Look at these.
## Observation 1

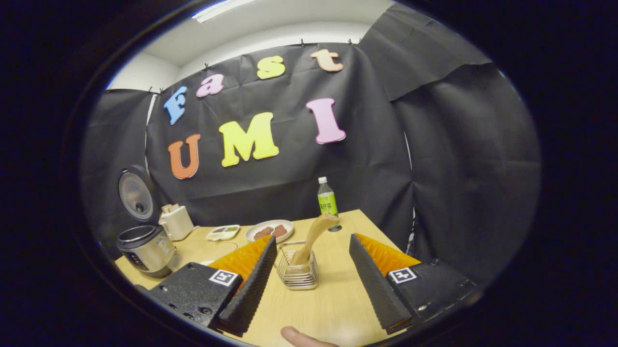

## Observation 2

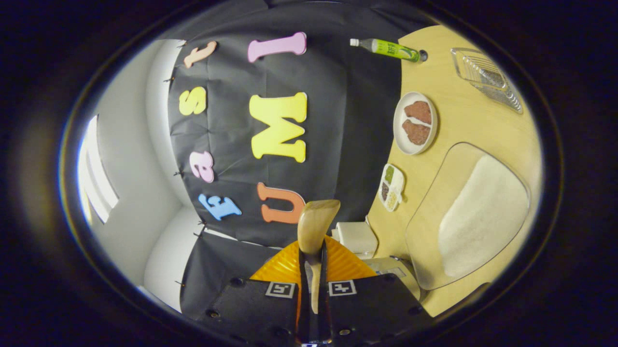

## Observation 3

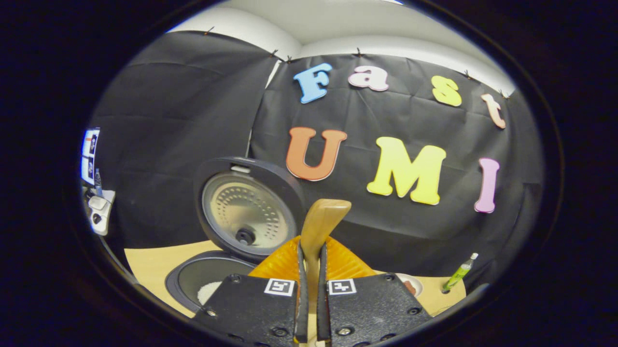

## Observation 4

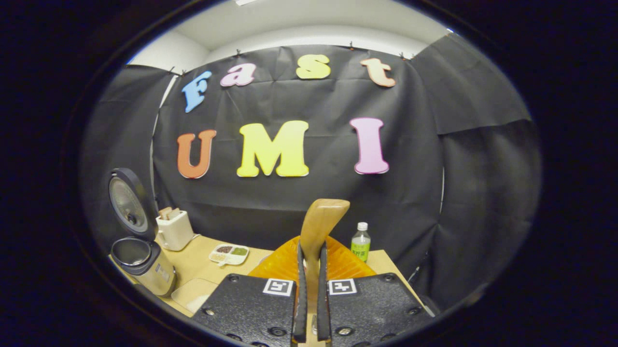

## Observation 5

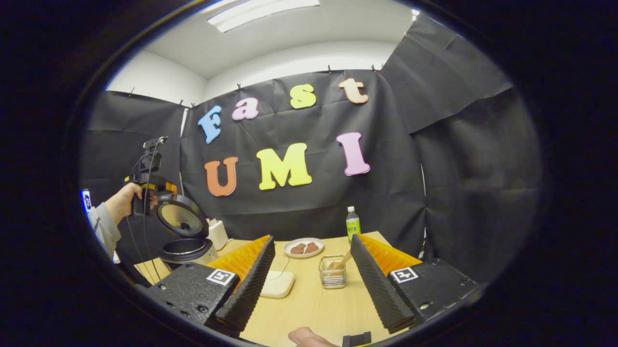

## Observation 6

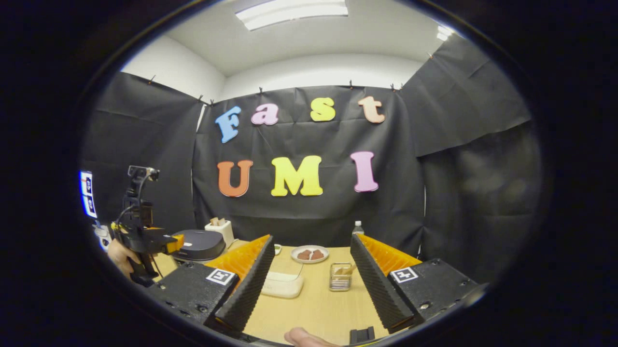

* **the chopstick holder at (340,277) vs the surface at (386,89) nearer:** The chopstick holder at (340,277)
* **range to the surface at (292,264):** 63 centimetres
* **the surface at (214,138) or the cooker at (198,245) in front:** The cooker at (198,245)
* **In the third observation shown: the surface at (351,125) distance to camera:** 71 centimetres
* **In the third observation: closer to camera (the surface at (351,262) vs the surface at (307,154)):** The surface at (351,262)
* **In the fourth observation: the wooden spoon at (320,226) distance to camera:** 11 centimetres
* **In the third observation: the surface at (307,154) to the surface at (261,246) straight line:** 60 centimetres
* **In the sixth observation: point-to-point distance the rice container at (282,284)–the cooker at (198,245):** 32 centimetres
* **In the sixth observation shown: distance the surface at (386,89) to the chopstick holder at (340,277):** 156 centimetres
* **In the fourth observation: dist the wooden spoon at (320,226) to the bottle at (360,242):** 38 centimetres
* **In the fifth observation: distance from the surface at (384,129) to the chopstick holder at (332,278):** 99 centimetres
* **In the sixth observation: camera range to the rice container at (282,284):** 41 centimetres
